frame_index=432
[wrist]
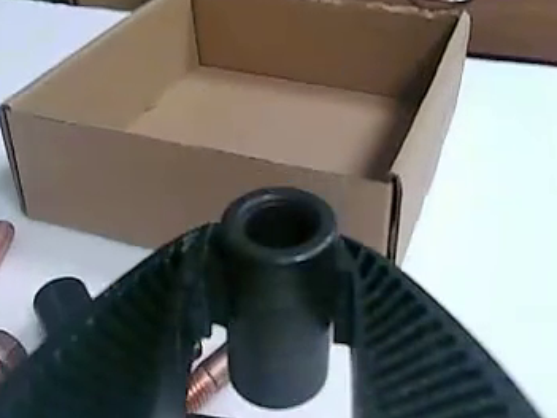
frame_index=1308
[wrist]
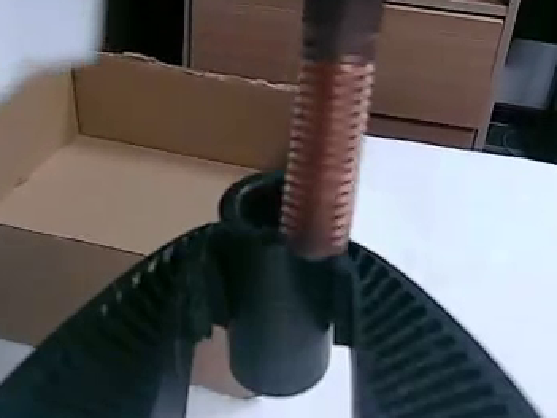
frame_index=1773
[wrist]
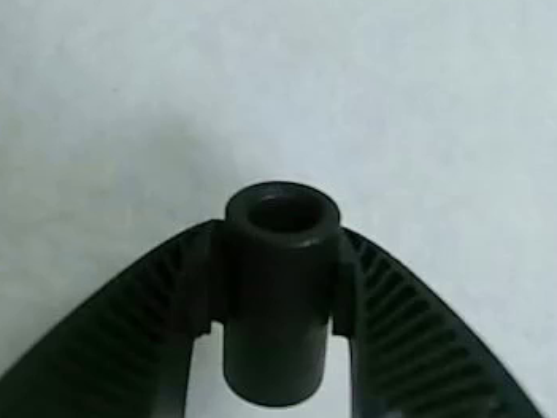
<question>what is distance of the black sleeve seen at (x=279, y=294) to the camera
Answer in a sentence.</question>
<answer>I'd say 12 centimeters.</answer>
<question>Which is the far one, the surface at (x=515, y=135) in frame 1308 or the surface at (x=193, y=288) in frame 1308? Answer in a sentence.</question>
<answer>My answer is the surface at (x=515, y=135) in frame 1308.</answer>
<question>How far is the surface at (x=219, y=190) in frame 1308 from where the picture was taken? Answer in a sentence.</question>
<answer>It's about 37 centimeters away.</answer>
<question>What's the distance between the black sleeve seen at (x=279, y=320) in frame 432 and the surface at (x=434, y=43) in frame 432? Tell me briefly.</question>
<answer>Around 27 centimeters, point to point.</answer>
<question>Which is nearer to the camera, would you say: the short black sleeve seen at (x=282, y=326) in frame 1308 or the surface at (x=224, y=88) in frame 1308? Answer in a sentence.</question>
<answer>I'd say the short black sleeve seen at (x=282, y=326) in frame 1308.</answer>
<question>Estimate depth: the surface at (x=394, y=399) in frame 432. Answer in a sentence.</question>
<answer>The surface at (x=394, y=399) in frame 432 sits about 9 centimeters away.</answer>
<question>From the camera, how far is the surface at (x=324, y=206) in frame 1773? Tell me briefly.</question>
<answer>Looks like 13 centimeters.</answer>
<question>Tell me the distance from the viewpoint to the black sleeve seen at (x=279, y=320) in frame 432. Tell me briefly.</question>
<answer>Maybe 12 centimeters.</answer>
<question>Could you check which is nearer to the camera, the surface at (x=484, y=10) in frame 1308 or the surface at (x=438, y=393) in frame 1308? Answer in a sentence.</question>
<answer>It's the surface at (x=438, y=393) in frame 1308.</answer>
